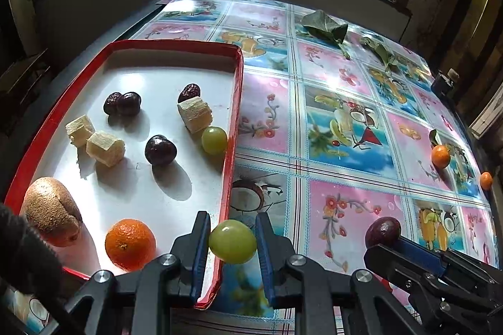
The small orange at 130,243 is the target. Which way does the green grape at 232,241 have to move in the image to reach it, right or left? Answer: left
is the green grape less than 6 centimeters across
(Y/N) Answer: Y
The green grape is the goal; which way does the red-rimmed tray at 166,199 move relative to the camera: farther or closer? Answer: closer
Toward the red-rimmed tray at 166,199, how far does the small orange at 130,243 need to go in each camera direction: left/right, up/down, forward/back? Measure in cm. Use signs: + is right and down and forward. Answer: [0.9, -2.0, 5.3]
